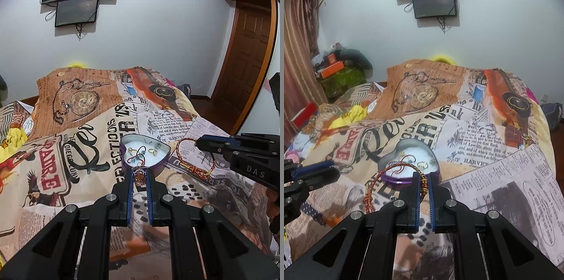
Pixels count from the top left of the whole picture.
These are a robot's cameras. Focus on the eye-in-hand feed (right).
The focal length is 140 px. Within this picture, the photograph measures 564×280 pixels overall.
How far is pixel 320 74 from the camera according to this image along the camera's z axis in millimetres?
1130

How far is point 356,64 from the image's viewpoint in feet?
4.320

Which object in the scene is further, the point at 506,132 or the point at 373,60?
the point at 373,60

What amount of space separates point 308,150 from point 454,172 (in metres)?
0.754

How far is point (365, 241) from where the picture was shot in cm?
5.6

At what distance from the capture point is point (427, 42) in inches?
44.09

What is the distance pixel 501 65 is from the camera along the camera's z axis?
3.435 feet

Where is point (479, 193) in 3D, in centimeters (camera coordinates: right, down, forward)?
(8.7, 8.3, 19.0)

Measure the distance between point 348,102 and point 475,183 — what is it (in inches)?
42.30

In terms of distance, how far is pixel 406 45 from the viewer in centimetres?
119.4

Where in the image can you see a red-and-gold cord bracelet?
[391,174]

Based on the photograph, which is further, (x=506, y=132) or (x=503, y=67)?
(x=503, y=67)

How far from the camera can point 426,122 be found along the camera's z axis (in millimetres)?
317

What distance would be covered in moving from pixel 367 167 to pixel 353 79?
1568 millimetres

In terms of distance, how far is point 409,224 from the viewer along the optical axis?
0.065 metres

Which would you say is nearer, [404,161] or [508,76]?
[404,161]

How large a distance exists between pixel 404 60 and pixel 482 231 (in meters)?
1.599

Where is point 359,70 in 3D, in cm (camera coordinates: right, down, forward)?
(-81.2, -89.0, 144.1)
